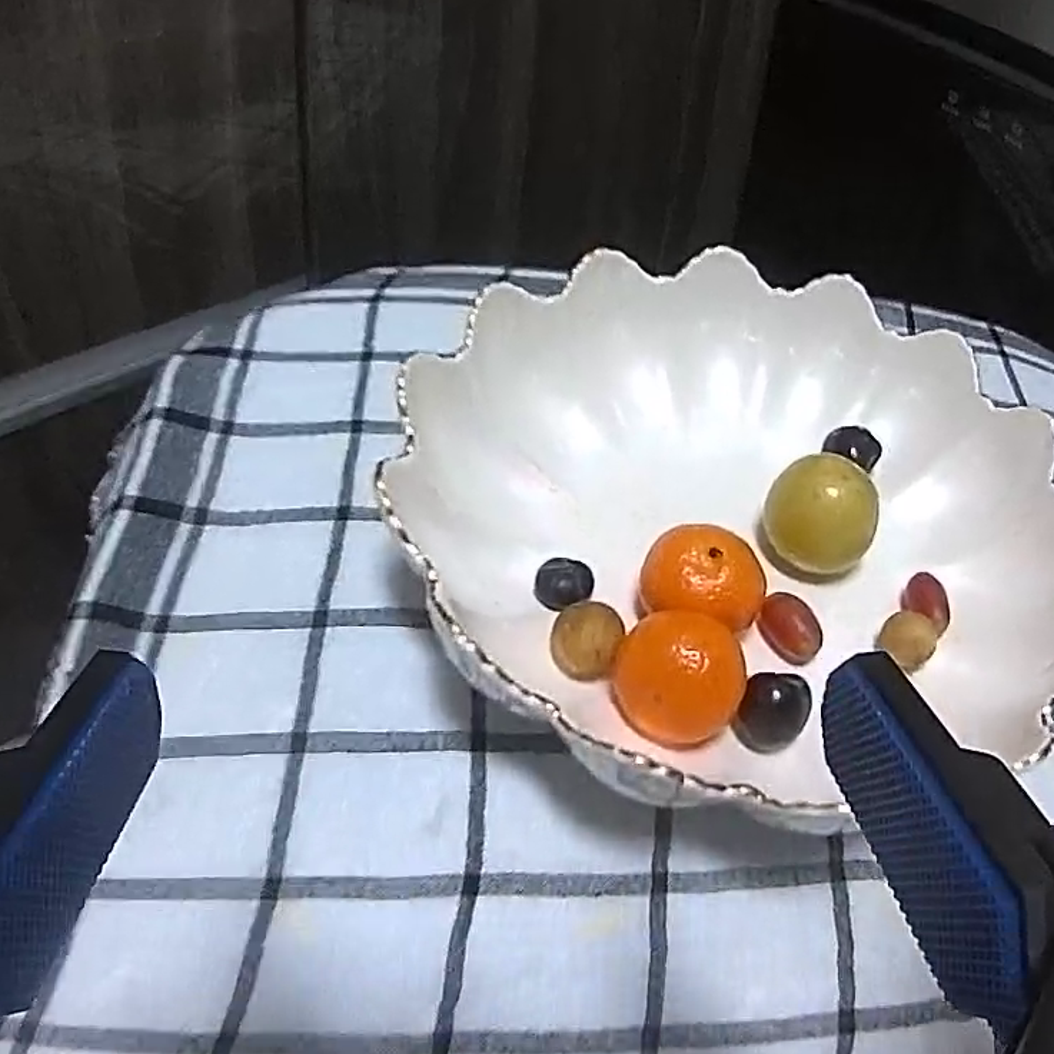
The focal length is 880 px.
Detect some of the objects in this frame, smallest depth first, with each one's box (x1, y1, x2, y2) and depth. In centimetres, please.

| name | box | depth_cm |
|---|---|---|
| dark purple grape | [732, 672, 812, 754] | 27.1 |
| brown round fruit | [549, 601, 626, 682] | 29.1 |
| brown round fruit | [877, 609, 941, 675] | 29.8 |
| brown round fruit | [757, 592, 824, 665] | 30.9 |
| brown round fruit | [900, 572, 951, 634] | 31.7 |
| dark purple grape | [535, 556, 595, 612] | 32.1 |
| green round fruit | [762, 452, 880, 578] | 32.3 |

